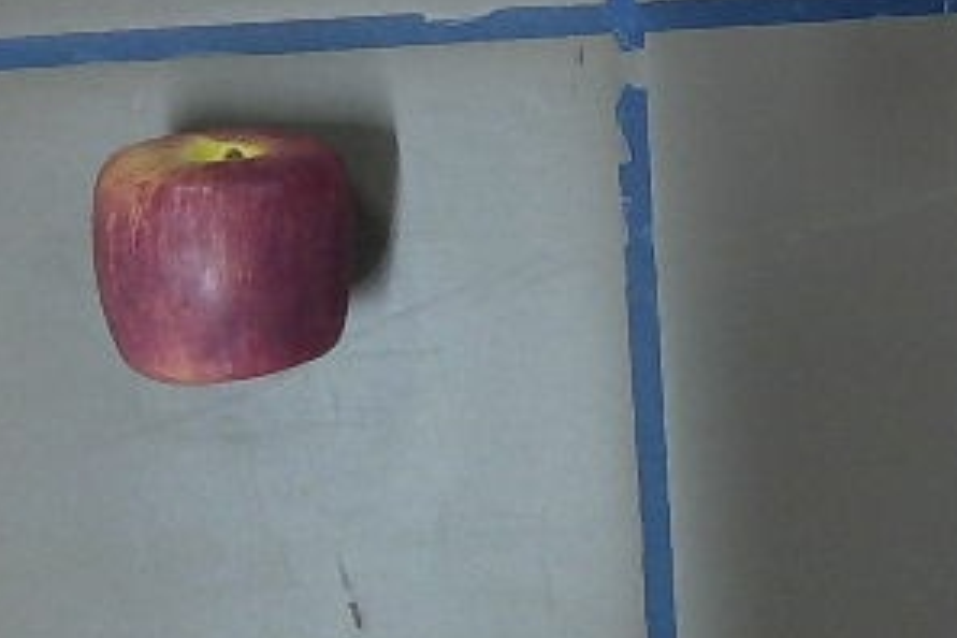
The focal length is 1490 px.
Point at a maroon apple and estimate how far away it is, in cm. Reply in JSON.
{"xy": [227, 230], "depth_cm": 41.4}
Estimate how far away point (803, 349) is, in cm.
49.0
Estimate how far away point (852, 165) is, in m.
0.48
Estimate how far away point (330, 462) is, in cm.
49.5
